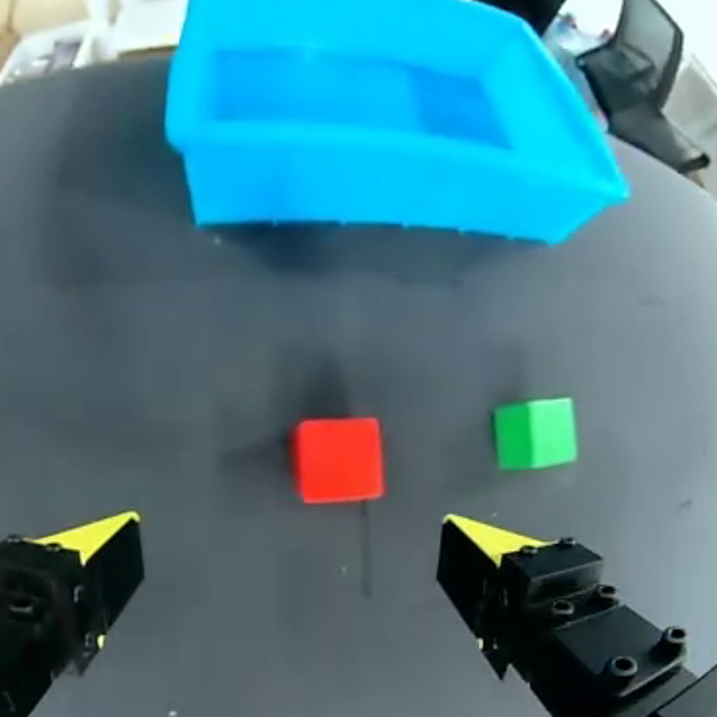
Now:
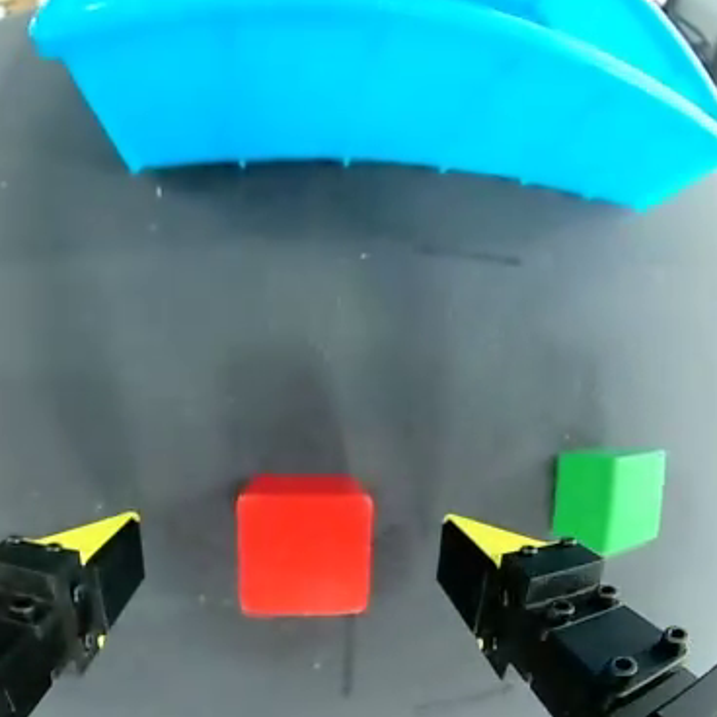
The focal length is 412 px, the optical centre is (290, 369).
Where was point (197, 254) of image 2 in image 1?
[250, 281]
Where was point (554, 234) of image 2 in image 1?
[485, 264]
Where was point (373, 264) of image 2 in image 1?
[363, 288]
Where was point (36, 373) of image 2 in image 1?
[130, 362]
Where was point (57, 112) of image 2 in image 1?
[124, 166]
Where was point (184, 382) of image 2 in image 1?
[246, 365]
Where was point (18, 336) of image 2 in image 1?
[113, 336]
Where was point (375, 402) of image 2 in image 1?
[370, 375]
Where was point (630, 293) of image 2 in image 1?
[545, 300]
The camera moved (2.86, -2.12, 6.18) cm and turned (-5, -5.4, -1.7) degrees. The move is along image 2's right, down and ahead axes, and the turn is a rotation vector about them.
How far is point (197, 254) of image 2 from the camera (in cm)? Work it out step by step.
In image 1: (250, 281)
Lens distortion: small
With the camera's turn undone = (250, 281) rotated by (5, 5.4, 1.7) degrees = (292, 242)
Shift in x = 292 - 197 = 95 px
Pixels from centre = 292 - 290 = 2 px
Depth = (focal length · move right - pixels from centre · move ahead) / shift = (412 · 2.86 - 2 · 6.18) / 95 = (1178.32 - 12.36) / 95 = 1165.96 / 95 = 12.3 cm
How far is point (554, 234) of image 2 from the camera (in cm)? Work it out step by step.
In image 1: (485, 264)
Lens distortion: too large to triangulate
Depth by eye ≈ 12.6 cm
